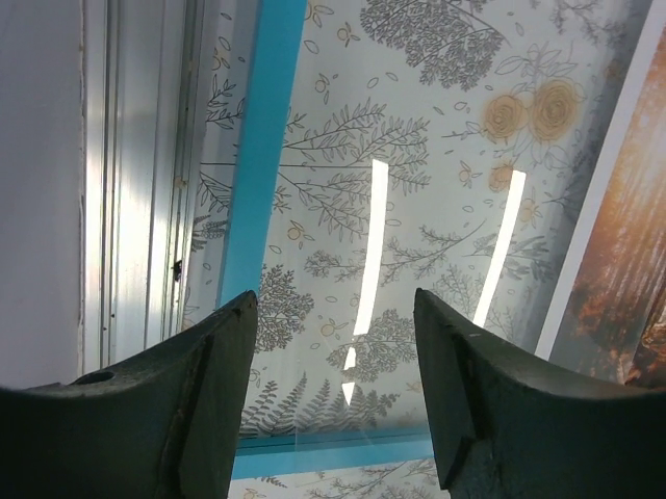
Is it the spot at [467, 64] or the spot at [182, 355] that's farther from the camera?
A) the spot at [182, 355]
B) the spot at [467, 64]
B)
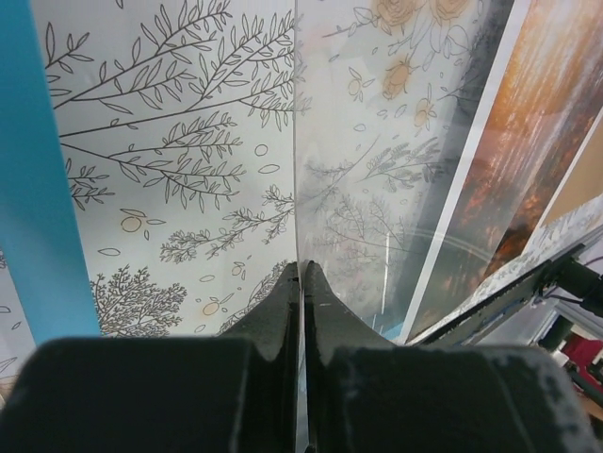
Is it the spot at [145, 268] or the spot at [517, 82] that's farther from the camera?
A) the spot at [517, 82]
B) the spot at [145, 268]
A)
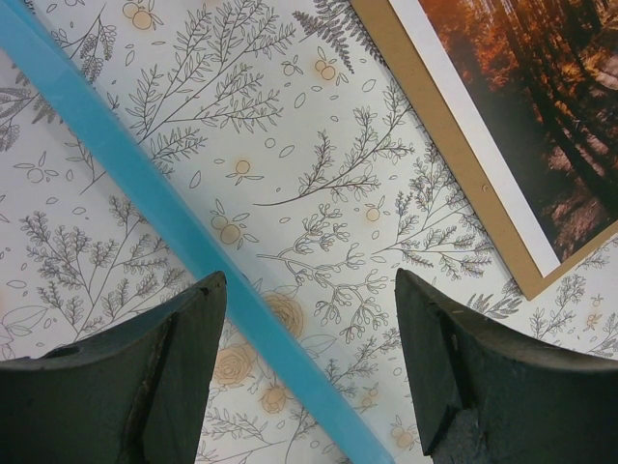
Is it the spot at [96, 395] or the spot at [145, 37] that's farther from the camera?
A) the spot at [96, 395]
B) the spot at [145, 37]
B)
